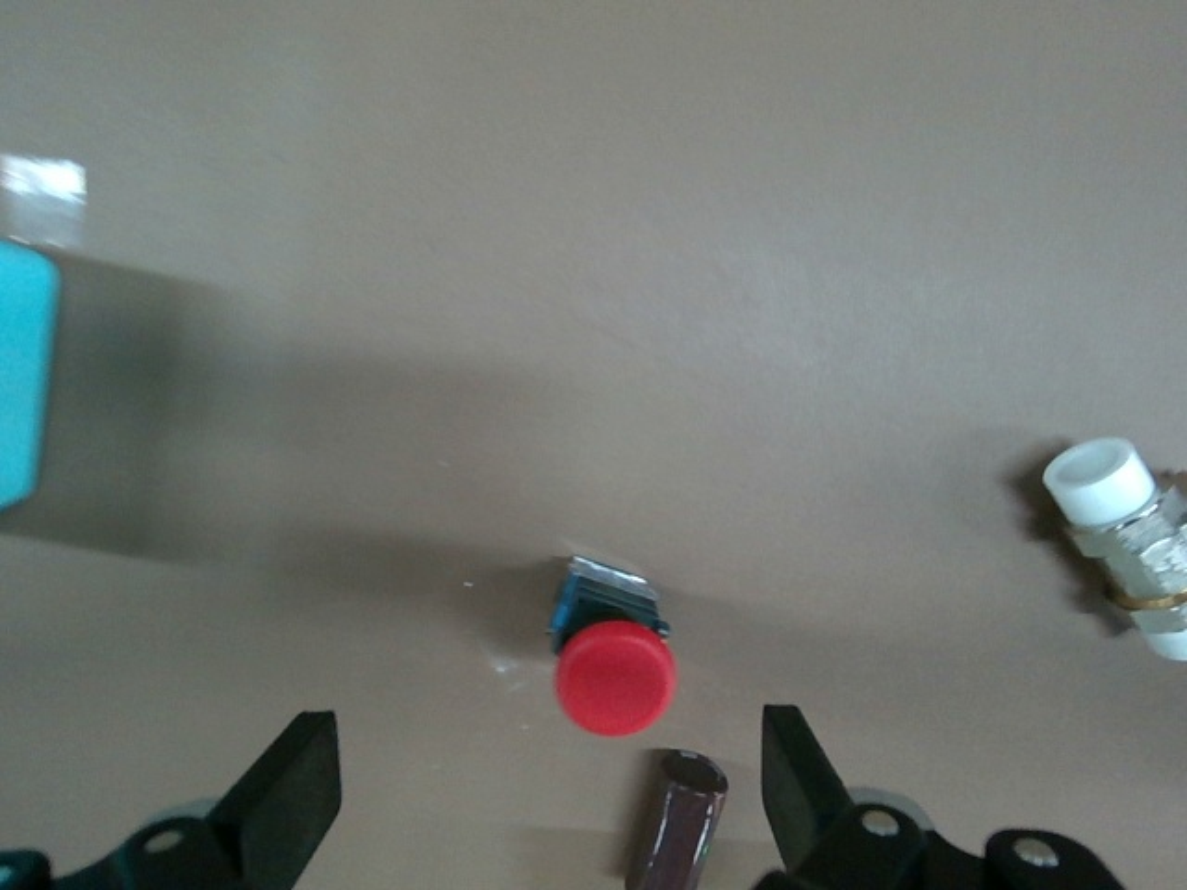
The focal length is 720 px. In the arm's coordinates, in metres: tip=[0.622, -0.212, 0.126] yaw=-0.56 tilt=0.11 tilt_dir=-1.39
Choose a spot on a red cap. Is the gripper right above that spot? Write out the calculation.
Red cap: pixel (612, 679)
Spot straight below the gripper: (550, 552)
Error right in the image ≈ 0.018 m
Error up in the image ≈ -0.018 m
Image right, in the arm's axes = (cos(yaw), sin(yaw)) = (cos(-0.56), sin(-0.56)) = (0.847, -0.531)
Image up, in the arm's axes = (-sin(yaw), cos(yaw)) = (0.531, 0.847)
Move = error right * image right + error up * image up = 0.018 * (0.847, -0.531) + (-0.018) * (0.531, 0.847) = (0.006, -0.025) m
New position = tip + move = (0.622, -0.212) + (0.006, -0.025) = (0.628, -0.237) m
Length of the move = sqrt(0.006^2 + (-0.025)^2) = 0.026 m
Lined up (within 0.02 m)? 0.026 >= 0.02, so no
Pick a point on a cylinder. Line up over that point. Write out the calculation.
Cylinder: pixel (676, 844)
Spot straight below the gripper: (550, 552)
Error right in the image ≈ 0.049 m
Error up in the image ≈ -0.123 m
Image right, in the arm's axes = (cos(yaw), sin(yaw)) = (cos(-0.56), sin(-0.56)) = (0.847, -0.531)
Image up, in the arm's axes = (-sin(yaw), cos(yaw)) = (0.531, 0.847)
Move = error right * image right + error up * image up = 0.049 * (0.847, -0.531) + (-0.123) * (0.531, 0.847) = (-0.024, -0.130) m
New position = tip + move = (0.622, -0.212) + (-0.024, -0.130) = (0.598, -0.342) m
Length of the move = sqrt((-0.024)^2 + (-0.130)^2) = 0.132 m
Lined up already (within 0.02 m)? 0.132 >= 0.02, so no
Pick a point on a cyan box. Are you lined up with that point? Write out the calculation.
Cyan box: pixel (17, 371)
Spot straight below the gripper: (550, 552)
Error right in the image ≈ -0.180 m
Error up in the image ≈ 0.080 m
Image right, in the arm's axes = (cos(yaw), sin(yaw)) = (cos(-0.56), sin(-0.56)) = (0.847, -0.531)
Image up, in the arm's axes = (-sin(yaw), cos(yaw)) = (0.531, 0.847)
Move = error right * image right + error up * image up = -0.180 * (0.847, -0.531) + 0.080 * (0.531, 0.847) = (-0.110, 0.163) m
New position = tip + move = (0.622, -0.212) + (-0.110, 0.163) = (0.512, -0.049) m
Length of the move = sqrt((-0.110)^2 + 0.163^2) = 0.197 m
Lined up (within 0.02 m)? 0.197 >= 0.02, so no
